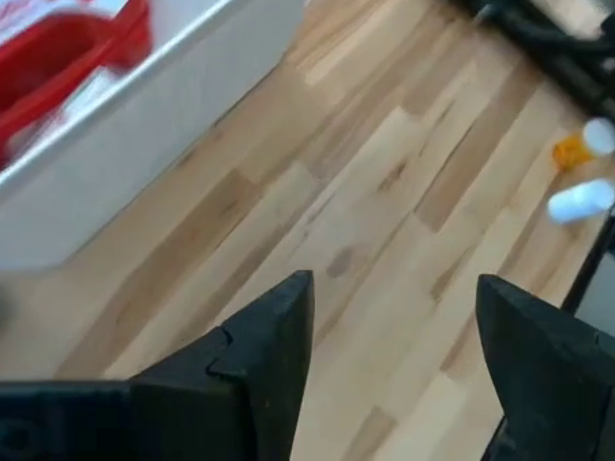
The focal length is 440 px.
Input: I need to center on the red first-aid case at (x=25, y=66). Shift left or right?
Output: left
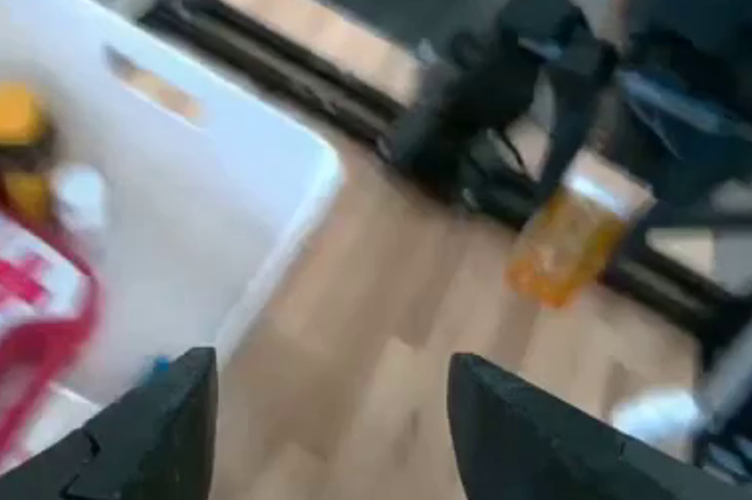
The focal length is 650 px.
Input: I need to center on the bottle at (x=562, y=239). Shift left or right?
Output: right
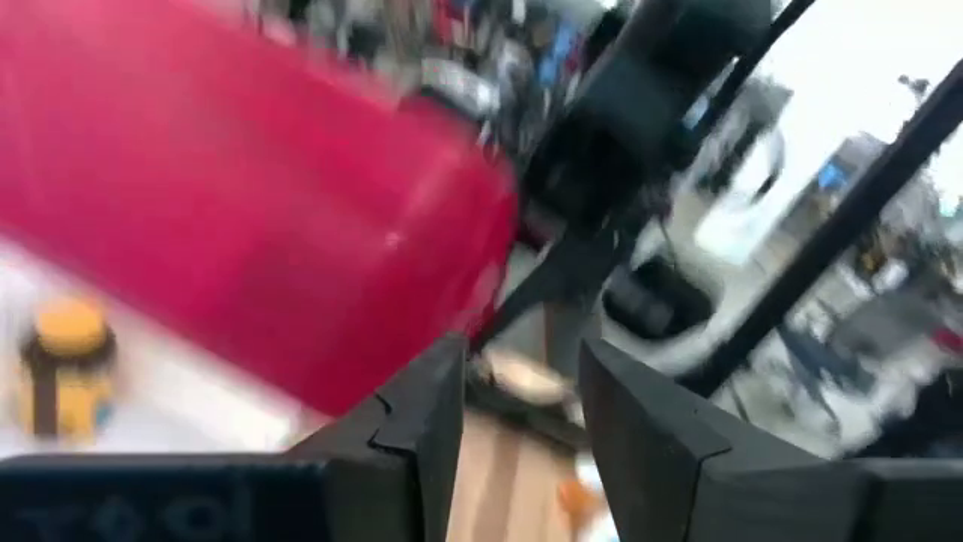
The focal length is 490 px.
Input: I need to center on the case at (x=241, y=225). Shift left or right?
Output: left
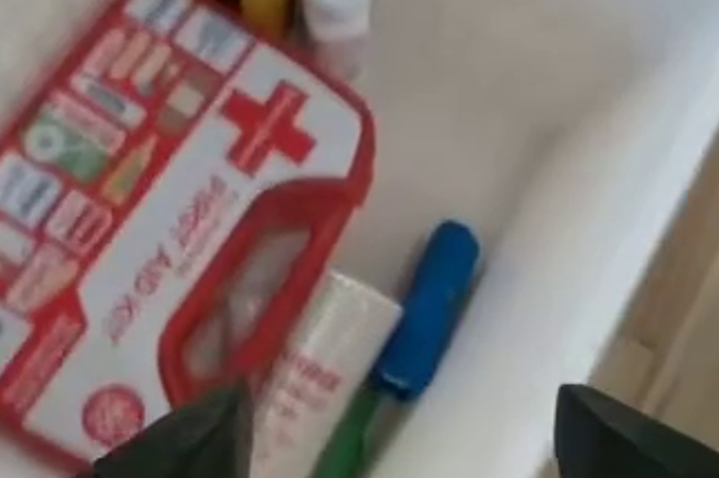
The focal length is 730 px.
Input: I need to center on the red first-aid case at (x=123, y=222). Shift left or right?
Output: left
